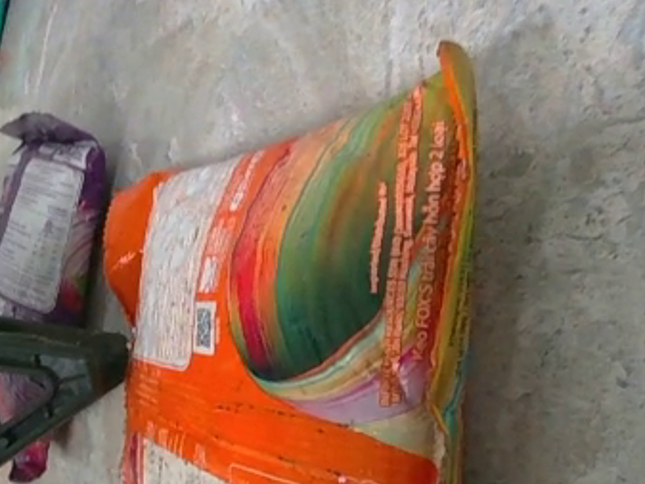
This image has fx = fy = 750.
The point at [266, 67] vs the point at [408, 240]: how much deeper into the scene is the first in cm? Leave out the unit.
10.1
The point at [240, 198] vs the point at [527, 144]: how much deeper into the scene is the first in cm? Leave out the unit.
2.6
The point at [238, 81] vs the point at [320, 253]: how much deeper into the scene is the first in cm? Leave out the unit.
9.8
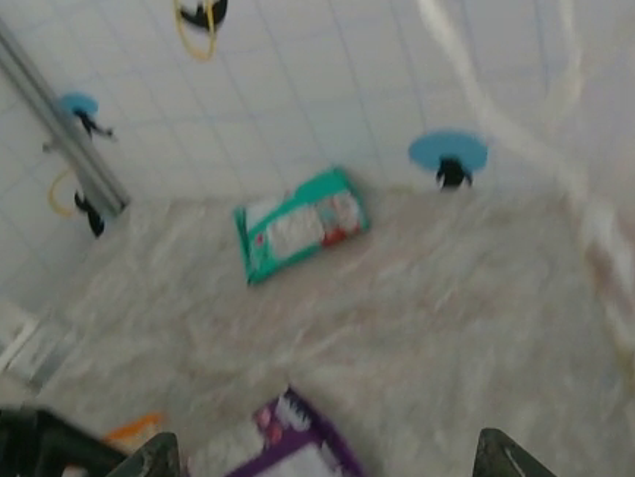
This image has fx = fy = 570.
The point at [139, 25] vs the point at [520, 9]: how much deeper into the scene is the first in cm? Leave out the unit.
19.0
